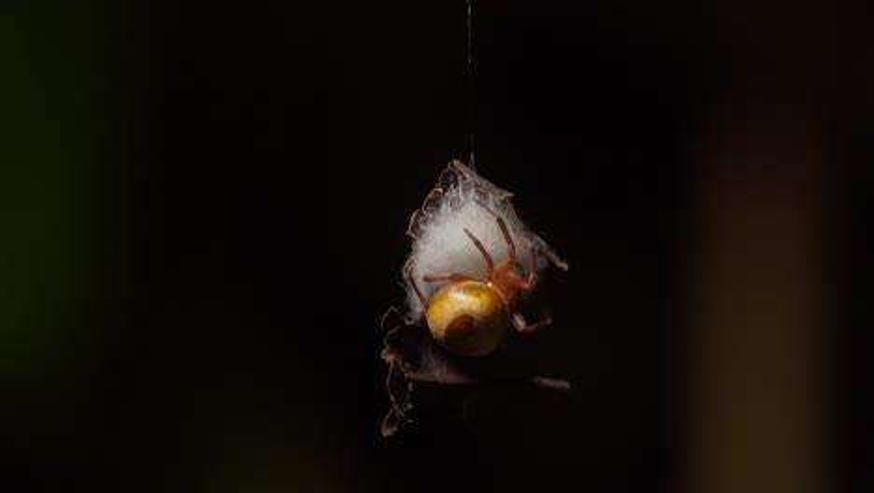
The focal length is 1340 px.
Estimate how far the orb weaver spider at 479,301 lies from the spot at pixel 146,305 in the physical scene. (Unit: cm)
Roughly 3.3 centimeters.
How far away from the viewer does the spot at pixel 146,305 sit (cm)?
Roughly 12.8 centimeters.
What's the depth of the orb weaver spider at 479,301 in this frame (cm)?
Roughly 12.0 centimeters.
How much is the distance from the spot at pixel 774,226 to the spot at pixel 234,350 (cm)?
Roughly 5.5 centimeters.
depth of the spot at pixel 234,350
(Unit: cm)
Roughly 13.2 centimeters.
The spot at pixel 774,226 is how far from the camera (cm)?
Roughly 13.2 centimeters.
